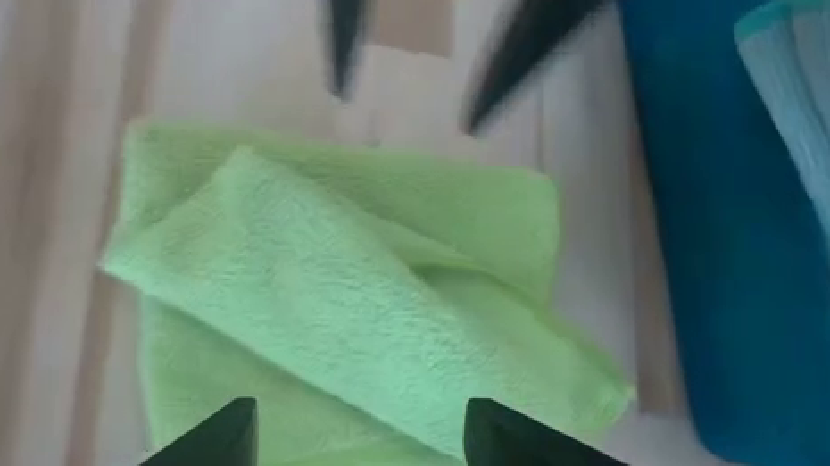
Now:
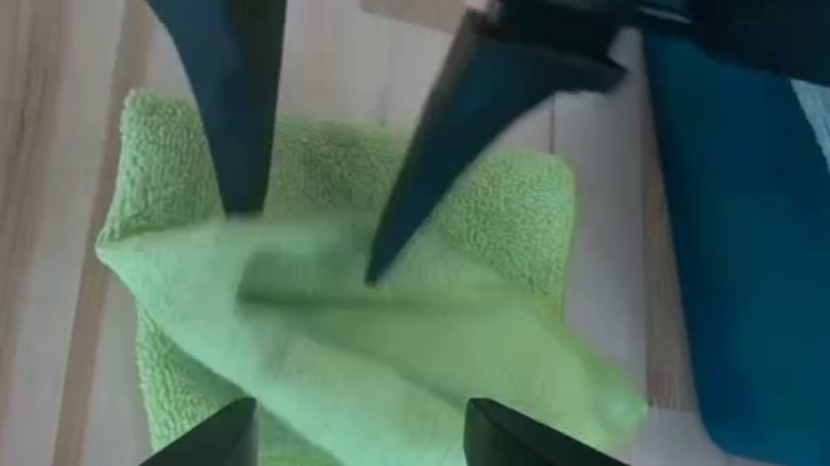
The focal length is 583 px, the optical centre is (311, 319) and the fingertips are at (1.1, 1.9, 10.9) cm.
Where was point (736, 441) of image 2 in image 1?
[725, 444]
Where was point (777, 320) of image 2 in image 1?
[760, 325]
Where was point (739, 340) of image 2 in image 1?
[726, 345]
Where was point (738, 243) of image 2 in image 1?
[722, 252]
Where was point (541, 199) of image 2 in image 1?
[527, 213]
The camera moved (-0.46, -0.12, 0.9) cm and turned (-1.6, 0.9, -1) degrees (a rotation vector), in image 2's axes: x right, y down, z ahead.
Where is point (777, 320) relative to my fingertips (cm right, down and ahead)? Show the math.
In image 1: (760, 325)
Lens distortion: small
With the camera's turn undone = (760, 325) rotated by (1.6, -0.9, 1) degrees = (746, 316)
Parallax in x = 746 - 777 = -31 px
Pixels from centre = 746 - 311 = 435 px
Depth = (focal length * move right - pixels from centre * move ahead) / parallax = (583 * (-0.46) - 435 * 0.9) / (-31) = (-268.18 - 391.5) / (-31) = -659.68 / (-31) = 21.3 cm
Right of the camera ~ 17.3 cm
Down from the camera ~ 0.1 cm
From the fingertips = (right, down, depth) - fingertips = (17.3, 0.1, 21.3) - (1.1, 1.9, 10.9) = (16.2, -1.8, 10.4) cm
Is that point where the fingertips would close? no
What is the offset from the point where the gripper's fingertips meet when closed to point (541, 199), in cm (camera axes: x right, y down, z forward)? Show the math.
In image 1: (527, 213)
Lens distortion: small, but the parallax is too slight for a reliable depth
Depth ~ 21.2 cm
Right of the camera = (x - centre x) * depth / focal length = (541 - 311) * 21.2 / 583 = 8.4 cm
Down from the camera = (y - centre y) * depth / focal length = (199 - 319) * 21.2 / 583 = -4.4 cm
From the fingertips = (right, down, depth) - fingertips = (8.4, -4.4, 21.2) - (1.1, 1.9, 10.9) = (7.3, -6.3, 10.3) cm
Is that point where the fingertips would close? no
